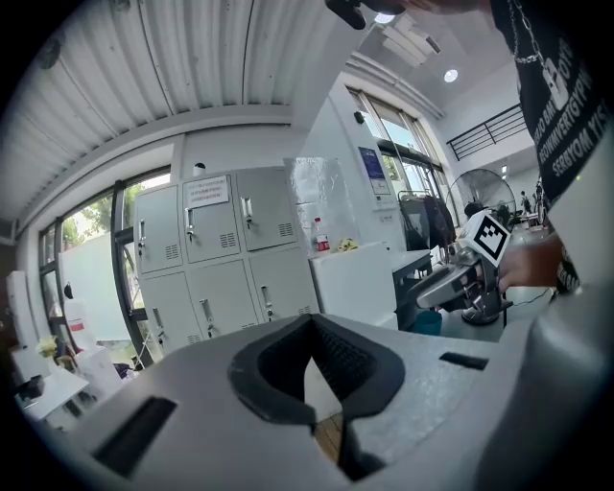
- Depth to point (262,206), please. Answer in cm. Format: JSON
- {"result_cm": 71.7}
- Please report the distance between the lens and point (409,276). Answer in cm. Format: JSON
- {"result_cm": 156.5}
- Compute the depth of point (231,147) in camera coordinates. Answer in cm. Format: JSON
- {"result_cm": 112.4}
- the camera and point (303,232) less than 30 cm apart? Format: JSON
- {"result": false}
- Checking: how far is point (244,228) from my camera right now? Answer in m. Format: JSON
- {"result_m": 0.677}
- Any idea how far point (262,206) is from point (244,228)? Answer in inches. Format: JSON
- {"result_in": 5.8}
